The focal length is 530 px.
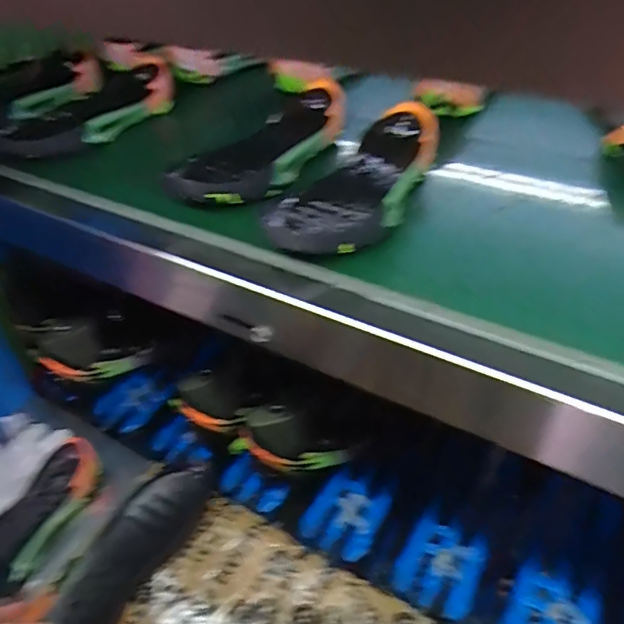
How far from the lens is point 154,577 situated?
0.66 m

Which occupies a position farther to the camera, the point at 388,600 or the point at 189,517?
the point at 189,517

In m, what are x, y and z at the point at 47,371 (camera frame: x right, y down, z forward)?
(-0.444, 0.099, 0.888)

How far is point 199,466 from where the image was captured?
74.4 cm

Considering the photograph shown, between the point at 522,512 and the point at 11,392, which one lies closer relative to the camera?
the point at 522,512

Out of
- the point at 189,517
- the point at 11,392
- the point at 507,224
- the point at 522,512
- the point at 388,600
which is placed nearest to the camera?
the point at 507,224

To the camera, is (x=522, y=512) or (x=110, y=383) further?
(x=110, y=383)

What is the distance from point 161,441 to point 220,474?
141 millimetres

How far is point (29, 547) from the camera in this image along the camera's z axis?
2.197 feet

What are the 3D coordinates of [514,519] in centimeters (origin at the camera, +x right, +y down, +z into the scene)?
(30.3, 31.1, 79.3)

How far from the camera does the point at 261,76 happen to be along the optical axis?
0.97 meters

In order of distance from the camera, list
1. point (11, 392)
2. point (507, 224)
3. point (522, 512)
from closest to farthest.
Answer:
point (507, 224)
point (522, 512)
point (11, 392)

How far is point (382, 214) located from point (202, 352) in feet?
1.68

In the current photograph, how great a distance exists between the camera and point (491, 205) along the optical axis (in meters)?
0.57

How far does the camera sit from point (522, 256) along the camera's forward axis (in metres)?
0.53

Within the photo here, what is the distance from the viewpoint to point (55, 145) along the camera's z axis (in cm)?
67.1

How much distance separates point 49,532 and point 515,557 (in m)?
0.66

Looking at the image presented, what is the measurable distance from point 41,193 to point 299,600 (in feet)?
1.94

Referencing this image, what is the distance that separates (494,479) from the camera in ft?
2.64

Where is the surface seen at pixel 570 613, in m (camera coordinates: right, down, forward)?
(0.312, 0.364, 0.638)

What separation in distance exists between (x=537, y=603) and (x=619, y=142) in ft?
1.83

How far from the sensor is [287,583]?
2.124 ft

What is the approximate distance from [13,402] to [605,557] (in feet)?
3.10
